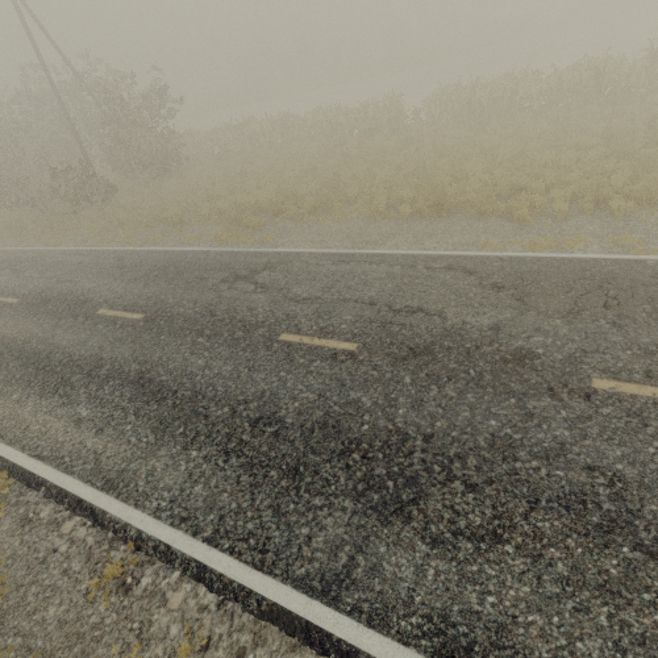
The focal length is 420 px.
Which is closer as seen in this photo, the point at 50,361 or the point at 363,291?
the point at 363,291

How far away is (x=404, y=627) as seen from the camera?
157 inches

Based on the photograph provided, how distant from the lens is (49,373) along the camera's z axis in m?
9.17

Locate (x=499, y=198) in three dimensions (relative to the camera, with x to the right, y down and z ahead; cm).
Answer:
(489, -378, 1167)

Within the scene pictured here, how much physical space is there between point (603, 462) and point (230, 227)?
12798 millimetres

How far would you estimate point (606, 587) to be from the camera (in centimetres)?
377

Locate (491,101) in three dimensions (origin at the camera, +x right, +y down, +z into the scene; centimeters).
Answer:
(719, -1006, 1772)

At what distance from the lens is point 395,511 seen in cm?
481

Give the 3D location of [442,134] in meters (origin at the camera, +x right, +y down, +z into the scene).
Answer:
(5.09, -8.69, 18.06)

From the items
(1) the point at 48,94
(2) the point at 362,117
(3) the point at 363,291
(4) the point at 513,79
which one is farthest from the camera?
(1) the point at 48,94

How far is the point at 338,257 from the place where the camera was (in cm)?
1043

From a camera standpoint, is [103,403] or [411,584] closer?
[411,584]

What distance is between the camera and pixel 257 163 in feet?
71.0

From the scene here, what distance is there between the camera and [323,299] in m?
8.79

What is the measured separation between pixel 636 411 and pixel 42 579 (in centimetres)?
750

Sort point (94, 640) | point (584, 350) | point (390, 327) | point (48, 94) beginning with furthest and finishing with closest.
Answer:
point (48, 94) → point (390, 327) → point (584, 350) → point (94, 640)

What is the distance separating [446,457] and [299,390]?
2.54m

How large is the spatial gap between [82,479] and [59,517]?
1.72 ft

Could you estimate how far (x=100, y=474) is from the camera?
651 cm

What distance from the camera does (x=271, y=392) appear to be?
6851mm

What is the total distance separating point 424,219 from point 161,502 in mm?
9212

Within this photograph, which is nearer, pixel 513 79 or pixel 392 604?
pixel 392 604

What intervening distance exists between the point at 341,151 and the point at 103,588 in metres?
18.3
